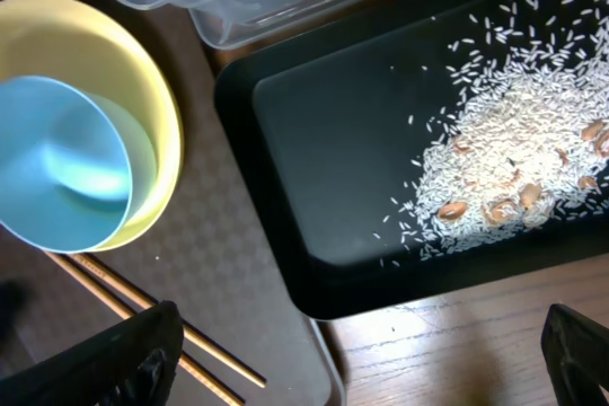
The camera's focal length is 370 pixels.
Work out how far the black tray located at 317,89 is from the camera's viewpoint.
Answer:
0.261 m
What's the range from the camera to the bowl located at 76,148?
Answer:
0.287 m
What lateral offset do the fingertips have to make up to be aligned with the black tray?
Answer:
left: 0.030 m
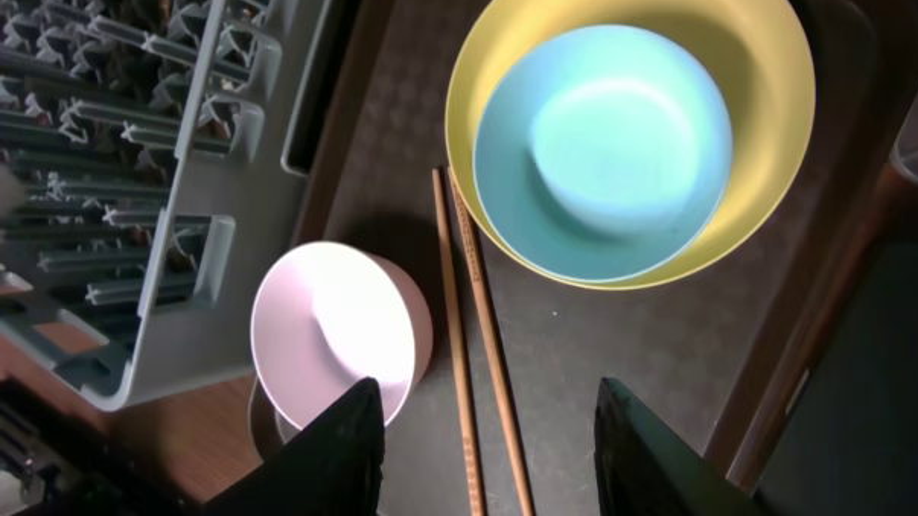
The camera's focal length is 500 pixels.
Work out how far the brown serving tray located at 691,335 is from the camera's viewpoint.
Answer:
0.263 m
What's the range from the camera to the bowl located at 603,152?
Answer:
0.275 m
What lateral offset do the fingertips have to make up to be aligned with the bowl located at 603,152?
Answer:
right: 0.066 m
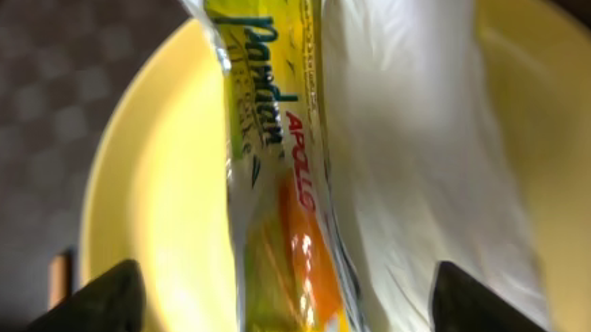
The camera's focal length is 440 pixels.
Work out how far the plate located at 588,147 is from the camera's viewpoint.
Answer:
0.147 m
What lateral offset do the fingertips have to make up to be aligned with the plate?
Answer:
right: 0.103 m
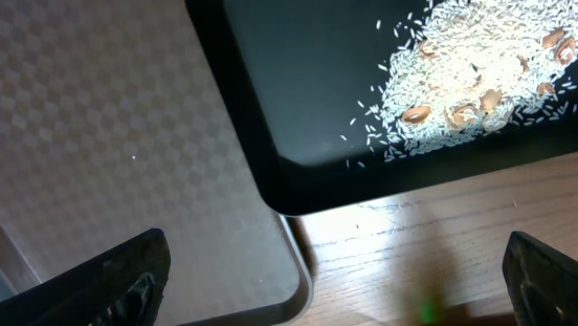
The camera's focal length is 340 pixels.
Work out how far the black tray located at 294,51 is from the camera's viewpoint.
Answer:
0.259 m
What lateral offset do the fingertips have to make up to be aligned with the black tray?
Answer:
left: 0.030 m
